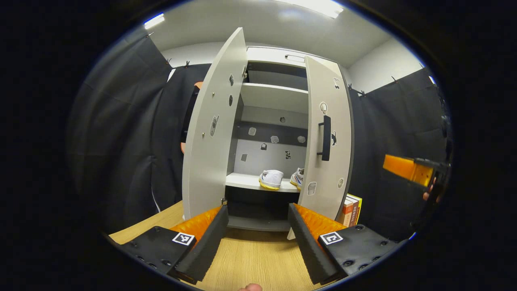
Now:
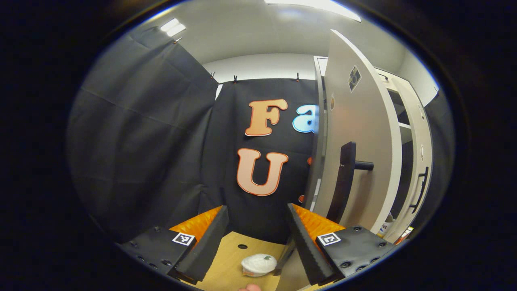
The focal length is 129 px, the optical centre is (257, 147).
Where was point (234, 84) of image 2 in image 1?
[185, 68]
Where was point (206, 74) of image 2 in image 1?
[163, 60]
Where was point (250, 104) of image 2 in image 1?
[195, 84]
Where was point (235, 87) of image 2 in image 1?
[186, 71]
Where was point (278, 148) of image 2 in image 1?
hidden
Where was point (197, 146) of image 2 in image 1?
[148, 121]
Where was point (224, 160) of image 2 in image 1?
[171, 134]
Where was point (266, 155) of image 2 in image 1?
hidden
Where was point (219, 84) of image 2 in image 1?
[173, 68]
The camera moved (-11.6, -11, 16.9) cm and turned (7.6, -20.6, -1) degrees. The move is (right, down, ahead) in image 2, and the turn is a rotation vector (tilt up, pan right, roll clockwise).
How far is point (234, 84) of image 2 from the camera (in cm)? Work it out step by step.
Match in image 1: (185, 68)
Lens distortion: too large to triangulate
Estimated depth ≈ 104.5 cm
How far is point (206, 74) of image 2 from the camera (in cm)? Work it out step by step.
Match in image 1: (163, 60)
Lens distortion: too large to triangulate
Estimated depth ≈ 83.3 cm
